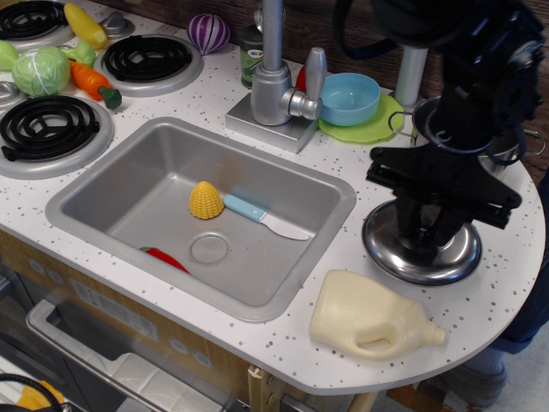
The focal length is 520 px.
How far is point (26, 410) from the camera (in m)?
0.27
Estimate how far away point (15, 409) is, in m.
0.27
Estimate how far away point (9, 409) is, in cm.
26.5
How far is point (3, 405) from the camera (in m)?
0.27
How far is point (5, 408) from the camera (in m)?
0.27
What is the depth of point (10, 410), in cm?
26.5
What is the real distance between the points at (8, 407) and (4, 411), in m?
0.002
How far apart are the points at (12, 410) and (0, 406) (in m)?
0.007
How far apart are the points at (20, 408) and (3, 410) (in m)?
0.008
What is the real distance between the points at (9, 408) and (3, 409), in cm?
0.3
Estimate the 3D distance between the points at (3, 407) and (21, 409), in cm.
1.0
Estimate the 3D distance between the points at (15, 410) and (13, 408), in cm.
0.2
